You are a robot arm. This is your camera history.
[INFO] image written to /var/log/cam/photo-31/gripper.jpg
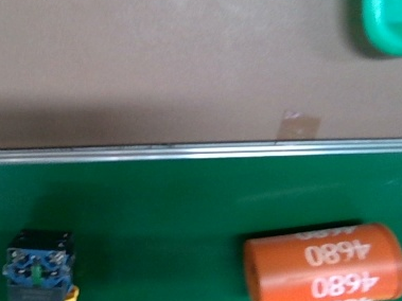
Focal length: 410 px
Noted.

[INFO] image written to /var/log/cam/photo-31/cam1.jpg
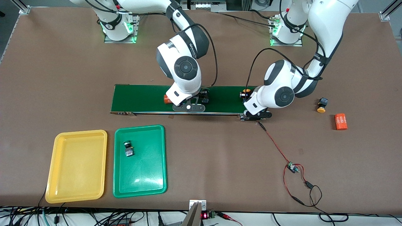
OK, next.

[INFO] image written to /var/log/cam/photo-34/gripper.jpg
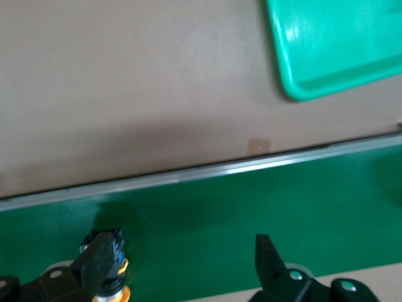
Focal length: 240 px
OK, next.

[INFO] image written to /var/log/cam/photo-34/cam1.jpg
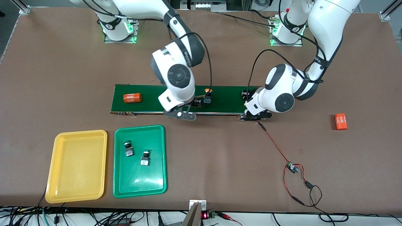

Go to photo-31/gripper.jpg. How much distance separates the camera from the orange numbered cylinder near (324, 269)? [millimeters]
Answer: 242
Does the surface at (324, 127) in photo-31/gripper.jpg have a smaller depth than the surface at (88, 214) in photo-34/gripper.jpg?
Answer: no
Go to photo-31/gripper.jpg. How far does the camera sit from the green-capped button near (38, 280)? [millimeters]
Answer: 219
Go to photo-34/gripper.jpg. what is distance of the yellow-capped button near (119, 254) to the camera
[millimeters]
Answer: 248
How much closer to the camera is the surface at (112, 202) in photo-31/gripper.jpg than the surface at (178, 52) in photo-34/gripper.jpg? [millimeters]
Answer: 41
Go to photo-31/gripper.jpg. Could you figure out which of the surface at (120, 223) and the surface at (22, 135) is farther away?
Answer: surface at (22, 135)
